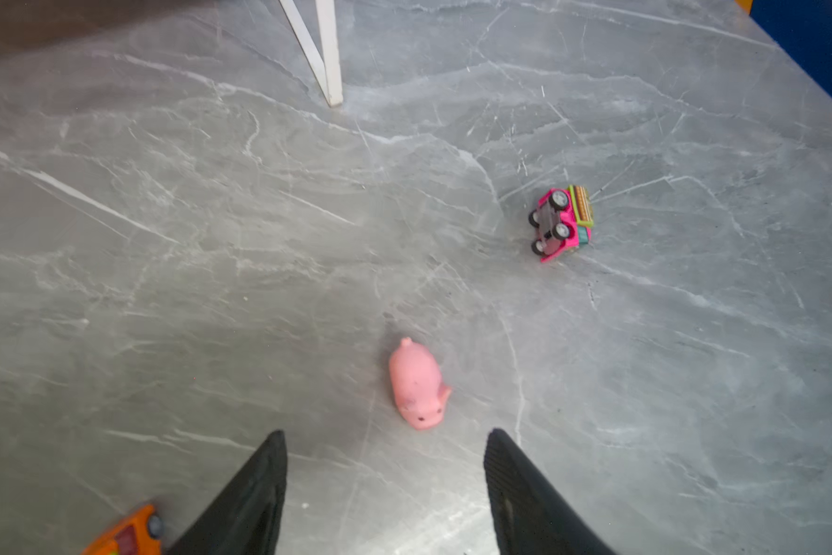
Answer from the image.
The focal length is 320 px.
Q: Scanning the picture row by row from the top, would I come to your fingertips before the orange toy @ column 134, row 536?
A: Yes.
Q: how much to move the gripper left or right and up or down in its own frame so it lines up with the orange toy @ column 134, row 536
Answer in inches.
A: Shift 4.9 inches left and 3.7 inches down.
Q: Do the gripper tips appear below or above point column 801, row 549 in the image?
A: In the image, the gripper tips are above point column 801, row 549.
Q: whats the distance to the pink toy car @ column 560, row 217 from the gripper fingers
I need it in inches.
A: The pink toy car @ column 560, row 217 is 7.5 inches away.
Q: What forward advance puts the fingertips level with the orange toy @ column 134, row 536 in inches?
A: Approximately 1.0 inches.
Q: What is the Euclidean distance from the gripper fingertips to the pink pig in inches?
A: Looks like 3.5 inches.
